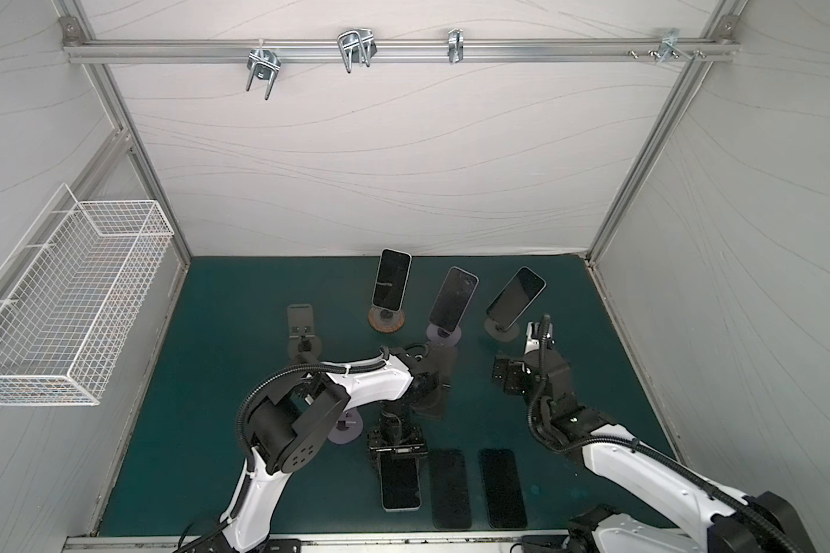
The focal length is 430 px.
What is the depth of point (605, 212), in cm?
117.2
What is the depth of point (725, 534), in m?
0.421
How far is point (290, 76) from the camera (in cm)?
88.2
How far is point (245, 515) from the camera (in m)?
0.597
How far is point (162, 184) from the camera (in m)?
1.087
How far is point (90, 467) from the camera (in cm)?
84.0
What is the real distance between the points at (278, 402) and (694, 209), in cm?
92.5
